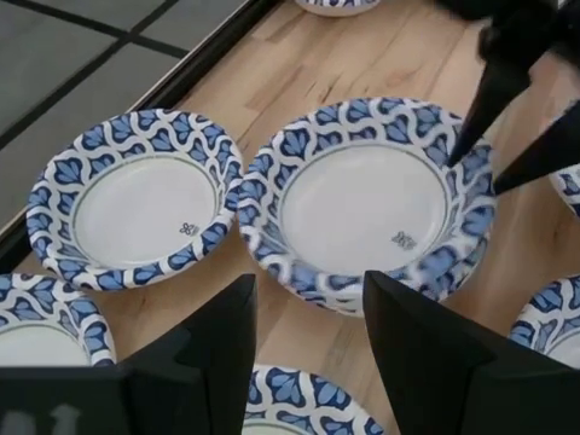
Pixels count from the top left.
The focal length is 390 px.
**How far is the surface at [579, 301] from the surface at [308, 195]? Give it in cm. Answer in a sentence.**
The vector from the surface at [579, 301] to the surface at [308, 195] has a length of 20.4 cm.

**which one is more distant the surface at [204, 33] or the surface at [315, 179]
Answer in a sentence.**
When the surface at [204, 33] and the surface at [315, 179] are compared by camera distance, the farther is the surface at [204, 33].

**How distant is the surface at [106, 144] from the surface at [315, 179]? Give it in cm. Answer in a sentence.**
In the real scene, the surface at [315, 179] and the surface at [106, 144] are separated by 20.3 cm, point to point.

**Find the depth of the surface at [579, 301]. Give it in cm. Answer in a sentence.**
From where the picture was taken, the surface at [579, 301] is about 26.3 cm away.

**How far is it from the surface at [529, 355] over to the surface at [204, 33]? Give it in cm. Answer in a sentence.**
The estimated distance from the surface at [204, 33] to the surface at [529, 355] is 217.0 cm.

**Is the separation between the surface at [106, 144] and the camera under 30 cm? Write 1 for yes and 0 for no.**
0

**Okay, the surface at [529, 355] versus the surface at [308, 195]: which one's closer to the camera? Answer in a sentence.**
When the surface at [529, 355] and the surface at [308, 195] are compared by distance to the camera, the closer is the surface at [529, 355].

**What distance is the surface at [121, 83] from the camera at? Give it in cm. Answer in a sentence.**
Looking through the camera, the surface at [121, 83] is about 176.8 cm away.

